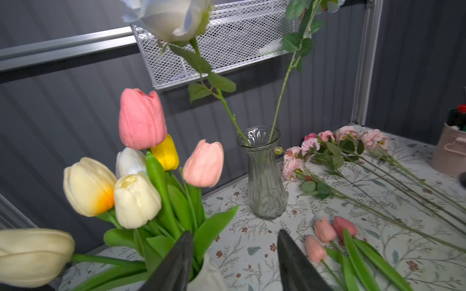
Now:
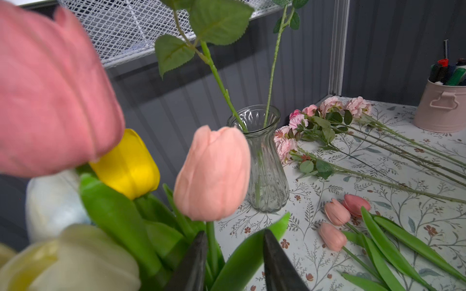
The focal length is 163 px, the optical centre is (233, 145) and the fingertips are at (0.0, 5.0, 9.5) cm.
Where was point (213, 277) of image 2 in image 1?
[197, 225]
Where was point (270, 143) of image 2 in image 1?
[270, 159]
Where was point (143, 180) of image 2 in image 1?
[170, 162]
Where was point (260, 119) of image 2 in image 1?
[265, 137]
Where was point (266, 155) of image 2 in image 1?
[269, 169]
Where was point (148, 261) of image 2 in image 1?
[165, 202]
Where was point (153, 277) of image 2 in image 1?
[166, 209]
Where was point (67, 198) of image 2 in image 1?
[134, 164]
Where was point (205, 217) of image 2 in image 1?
[192, 182]
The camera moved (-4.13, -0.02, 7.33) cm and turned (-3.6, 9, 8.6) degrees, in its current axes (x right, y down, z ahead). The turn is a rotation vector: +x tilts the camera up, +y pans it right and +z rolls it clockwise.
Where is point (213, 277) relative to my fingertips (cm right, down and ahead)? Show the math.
Same point in image 1: (197, 225)
Lens distortion: small
With the camera's turn undone = (197, 225) rotated by (3.6, -9, -8.6) degrees = (183, 222)
Parallax in y = 222 − 277 = -55 px
Pixels from centre = 222 − 145 = 77 px
Depth = (focal length × move down − pixels from centre × move ahead) ÷ parallax = (163 × (-0.02) − 77 × 7.33) ÷ (-55) = (-3.26 − 564.41) ÷ (-55) = -567.67 ÷ (-55) = 10.3 cm
Right of the camera ≈ -1.2 cm
Down from the camera ≈ 7.8 cm
Offset = (right, down, depth) − fingertips = (-1.2, 7.8, 10.3) − (0.0, 5.0, 9.5) = (-1.2, 2.8, 0.8) cm
Between the fingers? no
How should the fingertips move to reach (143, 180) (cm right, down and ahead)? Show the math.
Same point in image 1: (170, 162)
Lens distortion: small, but non-square pixels can throw off triangulation
Estimated depth ≈ 9.0 cm
Right of the camera = (x − centre x) × depth ÷ focal length = (143 − 233) × 9.0 ÷ 163 = -5.0 cm
Down from the camera = (y − centre y) × depth ÷ focal length = (180 − 145) × 9.0 ÷ 163 = 1.9 cm
Offset = (right, down, depth) − fingertips = (-5.0, 1.9, 9.0) − (0.0, 5.0, 9.5) = (-5.0, -3.1, -0.5) cm
Between the fingers? no
